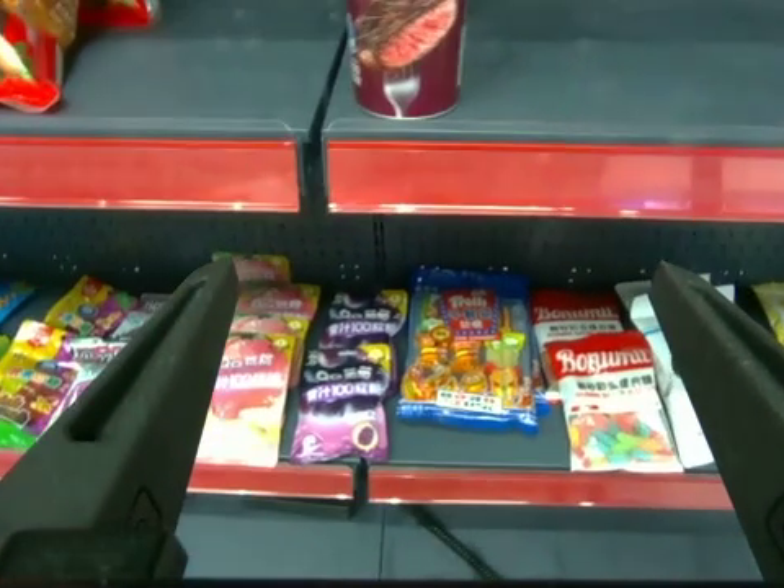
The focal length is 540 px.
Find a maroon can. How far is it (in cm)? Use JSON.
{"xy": [402, 31], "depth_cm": 27.3}
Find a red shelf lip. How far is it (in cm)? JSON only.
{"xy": [672, 182], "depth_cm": 29.4}
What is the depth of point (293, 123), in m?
0.306
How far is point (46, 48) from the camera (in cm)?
34.7
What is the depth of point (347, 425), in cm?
60.6
